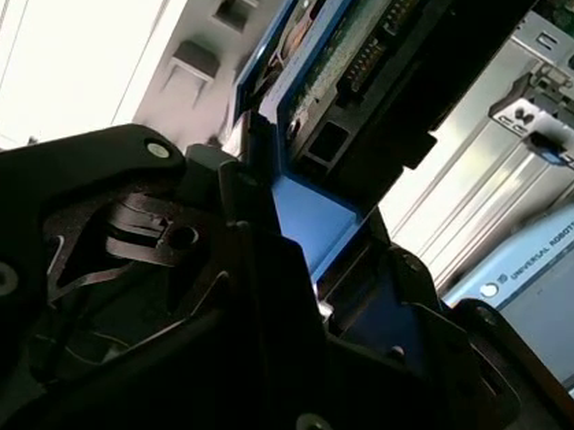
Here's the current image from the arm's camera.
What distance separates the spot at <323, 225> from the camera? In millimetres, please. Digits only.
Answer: 136
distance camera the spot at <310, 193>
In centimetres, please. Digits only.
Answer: 13.3
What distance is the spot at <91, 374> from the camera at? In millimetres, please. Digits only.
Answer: 68
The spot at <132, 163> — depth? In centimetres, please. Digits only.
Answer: 10.0
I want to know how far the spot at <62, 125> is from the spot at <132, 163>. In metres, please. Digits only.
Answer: 0.444
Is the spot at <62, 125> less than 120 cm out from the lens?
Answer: Yes
